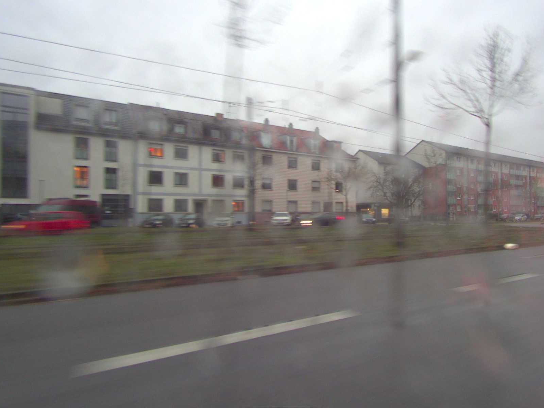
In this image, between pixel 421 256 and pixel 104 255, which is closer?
pixel 104 255

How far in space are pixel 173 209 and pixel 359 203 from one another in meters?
45.7

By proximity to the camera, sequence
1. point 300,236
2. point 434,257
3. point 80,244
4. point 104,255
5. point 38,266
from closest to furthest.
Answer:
1. point 38,266
2. point 104,255
3. point 434,257
4. point 80,244
5. point 300,236

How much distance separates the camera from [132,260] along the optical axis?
8196mm

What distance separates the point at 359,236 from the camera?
15.1 meters

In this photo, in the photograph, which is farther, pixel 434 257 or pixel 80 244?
pixel 80 244

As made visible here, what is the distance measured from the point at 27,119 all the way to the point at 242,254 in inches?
1329

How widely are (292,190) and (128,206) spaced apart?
21.7 m

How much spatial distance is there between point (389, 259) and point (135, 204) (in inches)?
1315

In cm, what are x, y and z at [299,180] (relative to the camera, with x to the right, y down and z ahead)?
(396, -330, 4855)

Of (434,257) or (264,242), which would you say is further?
(264,242)

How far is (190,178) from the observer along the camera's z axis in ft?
132

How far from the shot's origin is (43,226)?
780 inches

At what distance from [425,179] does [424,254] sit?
72465 mm

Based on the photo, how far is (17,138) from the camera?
32.3 metres

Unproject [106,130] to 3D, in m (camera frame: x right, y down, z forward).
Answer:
(-17.14, -7.40, 35.44)

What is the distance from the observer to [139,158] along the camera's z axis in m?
37.5

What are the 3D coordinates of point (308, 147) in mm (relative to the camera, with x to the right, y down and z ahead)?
(5505, -8124, 49976)

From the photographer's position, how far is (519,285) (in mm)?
6397

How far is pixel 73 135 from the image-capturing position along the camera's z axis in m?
34.5

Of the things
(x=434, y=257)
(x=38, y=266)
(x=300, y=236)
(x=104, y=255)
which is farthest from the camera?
(x=300, y=236)

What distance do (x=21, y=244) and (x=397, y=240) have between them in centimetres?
1254

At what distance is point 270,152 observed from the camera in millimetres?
46193
